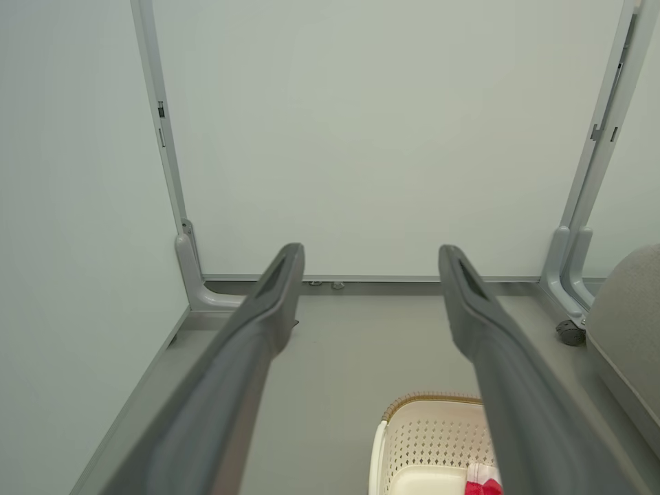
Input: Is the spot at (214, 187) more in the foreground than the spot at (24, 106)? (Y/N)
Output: N
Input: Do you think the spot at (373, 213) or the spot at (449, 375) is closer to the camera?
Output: It's the spot at (449, 375).
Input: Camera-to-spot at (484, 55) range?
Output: 0.658 m.
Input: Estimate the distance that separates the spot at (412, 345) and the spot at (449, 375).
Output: Just about 0.108 m.
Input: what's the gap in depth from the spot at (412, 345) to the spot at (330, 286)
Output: 0.223 m more distance.
